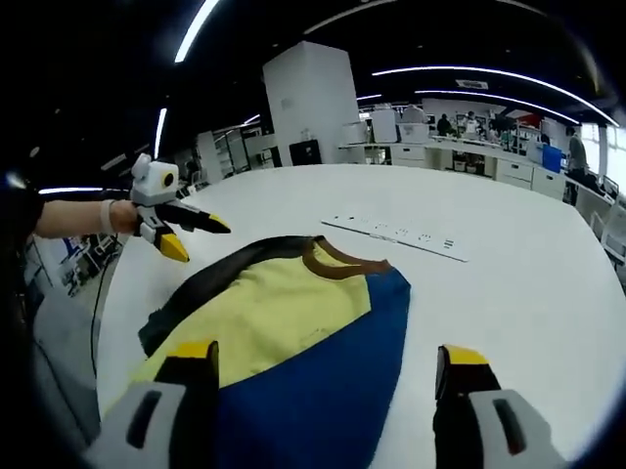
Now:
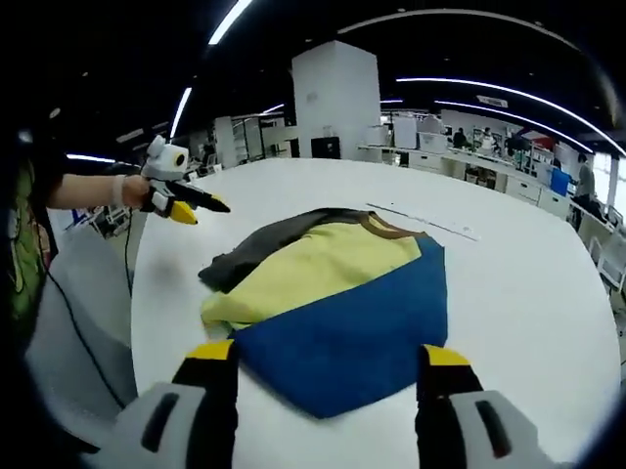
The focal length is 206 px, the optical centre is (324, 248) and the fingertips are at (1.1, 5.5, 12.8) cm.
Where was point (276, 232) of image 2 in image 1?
[208, 276]
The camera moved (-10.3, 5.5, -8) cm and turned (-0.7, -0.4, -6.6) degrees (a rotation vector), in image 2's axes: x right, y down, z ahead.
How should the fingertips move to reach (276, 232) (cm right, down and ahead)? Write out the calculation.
Match in image 1: (208, 276)
Lens distortion: too large to triangulate
Depth by eye ≈ 35.4 cm
Right of the camera ≈ -8.5 cm
Down from the camera ≈ -2.8 cm
Offset = (right, down, depth) - fingertips = (-8.5, -2.8, 35.4) - (1.1, 5.5, 12.8) = (-9.6, -8.3, 22.6) cm
Would the fingertips close on that exact spot? no
